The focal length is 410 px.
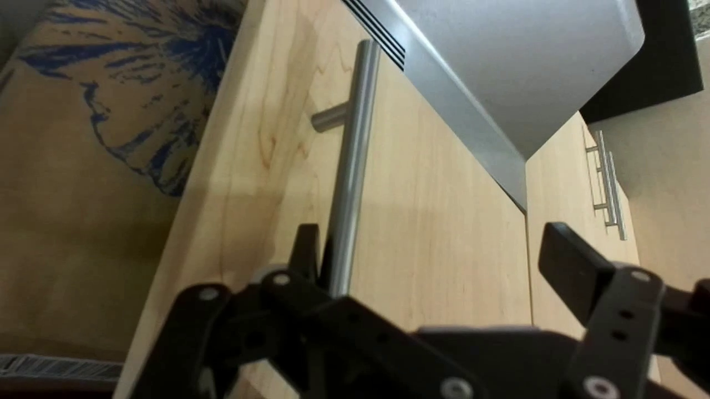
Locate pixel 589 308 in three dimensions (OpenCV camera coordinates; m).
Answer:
(0.074, 0.035, 0.130)

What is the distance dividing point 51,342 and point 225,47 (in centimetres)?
15.9

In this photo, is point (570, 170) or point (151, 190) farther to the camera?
point (570, 170)

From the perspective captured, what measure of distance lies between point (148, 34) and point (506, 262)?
1.120ft

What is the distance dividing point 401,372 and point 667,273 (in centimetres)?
124.2

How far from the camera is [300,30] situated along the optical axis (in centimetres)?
21.7

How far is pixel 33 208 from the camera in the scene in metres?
0.144

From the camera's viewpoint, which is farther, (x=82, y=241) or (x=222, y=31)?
(x=222, y=31)

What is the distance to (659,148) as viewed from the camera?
1138mm

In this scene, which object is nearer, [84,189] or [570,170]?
[84,189]

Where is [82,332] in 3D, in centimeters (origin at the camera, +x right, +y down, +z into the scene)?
(-10.0, 4.8, 14.8)

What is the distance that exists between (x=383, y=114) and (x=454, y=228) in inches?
4.32

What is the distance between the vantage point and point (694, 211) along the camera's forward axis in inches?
40.79

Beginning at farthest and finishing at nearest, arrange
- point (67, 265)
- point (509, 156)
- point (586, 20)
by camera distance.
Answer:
1. point (509, 156)
2. point (586, 20)
3. point (67, 265)

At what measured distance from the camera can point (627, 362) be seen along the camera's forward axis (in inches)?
3.02

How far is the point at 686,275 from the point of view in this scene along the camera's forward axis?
1008 millimetres

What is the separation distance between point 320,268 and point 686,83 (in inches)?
51.51

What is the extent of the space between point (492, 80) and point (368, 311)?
34.4cm

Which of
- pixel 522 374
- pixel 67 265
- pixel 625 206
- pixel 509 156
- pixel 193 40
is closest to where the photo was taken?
pixel 522 374

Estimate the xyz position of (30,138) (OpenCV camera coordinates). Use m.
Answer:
(-0.118, -0.023, 0.147)

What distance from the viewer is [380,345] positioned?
8.3 centimetres

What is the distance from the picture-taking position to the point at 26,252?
0.140 meters

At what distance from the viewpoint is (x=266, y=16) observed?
0.645ft
